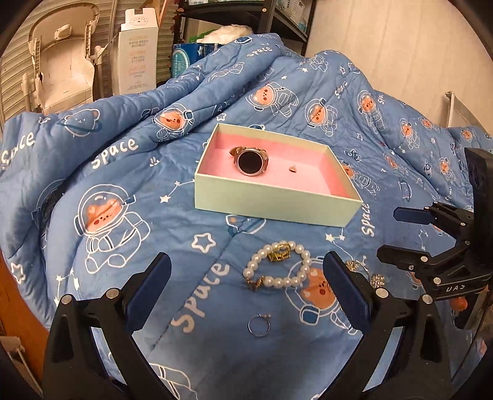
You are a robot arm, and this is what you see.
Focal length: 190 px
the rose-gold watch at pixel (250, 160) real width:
5 cm.
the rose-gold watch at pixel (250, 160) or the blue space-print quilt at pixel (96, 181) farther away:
The rose-gold watch.
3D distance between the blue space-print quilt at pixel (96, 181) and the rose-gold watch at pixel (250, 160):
21 cm.
